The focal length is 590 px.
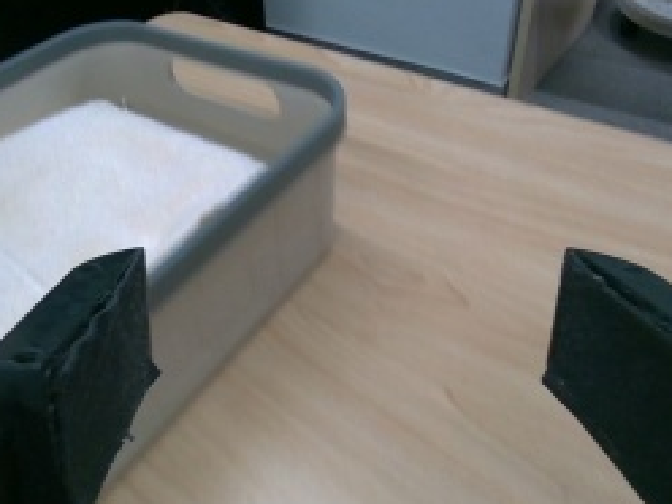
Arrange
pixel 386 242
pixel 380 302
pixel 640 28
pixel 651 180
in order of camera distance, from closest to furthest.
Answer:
pixel 380 302
pixel 386 242
pixel 651 180
pixel 640 28

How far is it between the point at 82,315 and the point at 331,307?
0.735ft

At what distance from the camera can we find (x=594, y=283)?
8.7 centimetres

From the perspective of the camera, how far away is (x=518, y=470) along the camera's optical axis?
23.1 centimetres

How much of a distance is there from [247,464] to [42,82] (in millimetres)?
246

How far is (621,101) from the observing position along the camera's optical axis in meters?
1.466

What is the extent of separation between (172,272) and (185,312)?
0.080ft

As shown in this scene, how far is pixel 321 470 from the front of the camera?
0.764 feet

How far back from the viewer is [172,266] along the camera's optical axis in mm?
197

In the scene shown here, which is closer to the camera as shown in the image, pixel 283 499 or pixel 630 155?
pixel 283 499

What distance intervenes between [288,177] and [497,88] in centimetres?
132.2

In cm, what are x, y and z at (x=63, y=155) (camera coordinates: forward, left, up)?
(29.2, 13.9, 4.9)

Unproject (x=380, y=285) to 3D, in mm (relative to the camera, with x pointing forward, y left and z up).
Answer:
(302, -22, -17)

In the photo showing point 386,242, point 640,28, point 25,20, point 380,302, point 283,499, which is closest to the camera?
point 283,499

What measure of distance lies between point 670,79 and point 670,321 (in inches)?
67.47

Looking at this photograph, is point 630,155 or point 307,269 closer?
point 307,269

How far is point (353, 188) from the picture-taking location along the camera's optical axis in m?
0.360

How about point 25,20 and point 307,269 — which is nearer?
point 307,269

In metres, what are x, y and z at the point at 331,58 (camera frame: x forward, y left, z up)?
(0.490, 0.004, 0.161)

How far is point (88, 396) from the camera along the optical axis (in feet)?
0.230

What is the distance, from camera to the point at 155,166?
0.287 m

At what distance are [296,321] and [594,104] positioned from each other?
54.92 inches

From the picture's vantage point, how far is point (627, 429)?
8.2 centimetres
